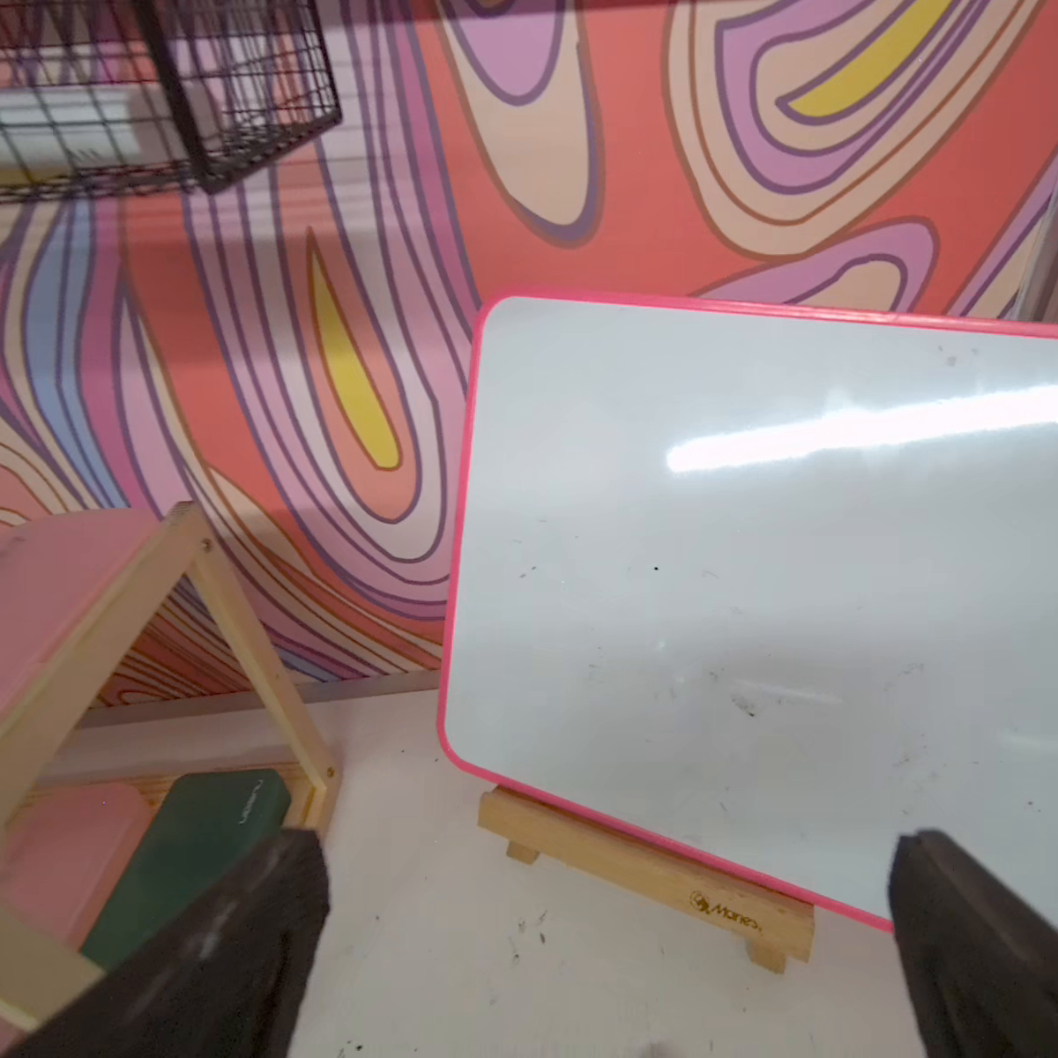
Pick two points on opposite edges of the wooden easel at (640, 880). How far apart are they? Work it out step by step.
Actual size ≈ 19.1 cm
Edge pixels: (478, 819), (811, 945)
Size in the image = √((811 − 478)² + (945 − 819)²) = 356 px
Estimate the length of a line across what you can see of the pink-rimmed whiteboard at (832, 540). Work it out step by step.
Actual size ≈ 27.8 cm
Edge pixels: (801, 896), (852, 312)
Size in the image = √((852 − 801)² + (896 − 312)²) = 586 px
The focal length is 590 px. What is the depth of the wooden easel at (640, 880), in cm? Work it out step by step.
Distance = focal length × actual size / size in the image = 590 × 19.1 / 356 = 31.7 cm
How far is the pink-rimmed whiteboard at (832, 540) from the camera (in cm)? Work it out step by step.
Distance = focal length × actual size / size in the image = 590 × 27.8 / 586 = 28.0 cm
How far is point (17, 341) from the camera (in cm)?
36.8
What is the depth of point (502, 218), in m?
0.354
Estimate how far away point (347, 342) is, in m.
0.385
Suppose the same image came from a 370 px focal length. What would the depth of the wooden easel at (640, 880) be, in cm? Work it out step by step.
Distance = focal length × actual size / size in the image = 370 × 19.1 / 356 = 19.9 cm
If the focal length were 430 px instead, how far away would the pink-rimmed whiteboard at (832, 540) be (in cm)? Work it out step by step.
Distance = focal length × actual size / size in the image = 430 × 27.8 / 586 = 20.4 cm
